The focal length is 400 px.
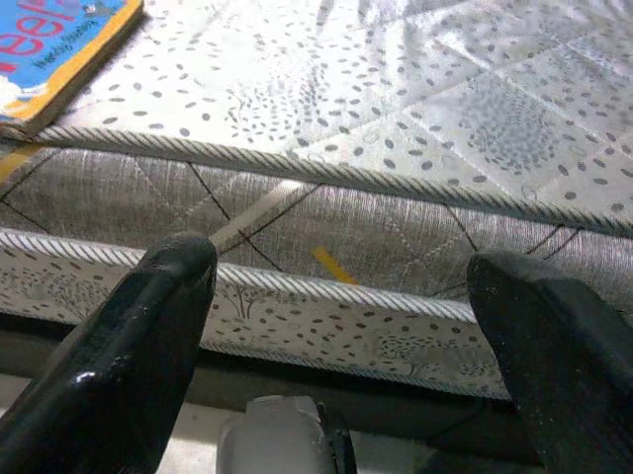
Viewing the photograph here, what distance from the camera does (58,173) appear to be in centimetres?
22.2

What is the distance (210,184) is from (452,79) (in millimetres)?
194

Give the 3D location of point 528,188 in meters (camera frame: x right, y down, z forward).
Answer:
(0.121, -0.029, 0.231)

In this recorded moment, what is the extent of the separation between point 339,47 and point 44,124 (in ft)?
0.675

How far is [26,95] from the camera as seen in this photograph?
22.2 cm

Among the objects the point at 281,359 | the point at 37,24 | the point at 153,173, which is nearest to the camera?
the point at 153,173

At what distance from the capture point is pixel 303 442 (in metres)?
0.221

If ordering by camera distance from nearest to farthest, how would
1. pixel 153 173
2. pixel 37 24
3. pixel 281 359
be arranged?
pixel 153 173 < pixel 37 24 < pixel 281 359

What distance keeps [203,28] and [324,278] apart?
21.7 centimetres

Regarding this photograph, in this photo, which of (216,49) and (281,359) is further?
(281,359)

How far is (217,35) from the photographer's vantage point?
0.991 ft

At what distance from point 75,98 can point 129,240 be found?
9.1 cm

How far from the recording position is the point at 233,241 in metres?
0.232

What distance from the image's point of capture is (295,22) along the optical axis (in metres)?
0.325

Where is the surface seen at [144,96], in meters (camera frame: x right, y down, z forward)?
(-0.108, -0.088, 0.248)

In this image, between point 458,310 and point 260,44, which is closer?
point 458,310

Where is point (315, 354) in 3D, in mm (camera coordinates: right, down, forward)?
(-3, 94, 327)

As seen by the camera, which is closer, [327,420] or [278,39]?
[327,420]

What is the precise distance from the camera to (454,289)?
234 millimetres

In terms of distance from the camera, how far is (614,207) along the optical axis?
229mm

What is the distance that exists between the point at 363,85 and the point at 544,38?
0.197 m

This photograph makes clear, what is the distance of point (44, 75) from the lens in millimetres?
235

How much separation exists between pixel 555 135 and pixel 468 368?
178mm
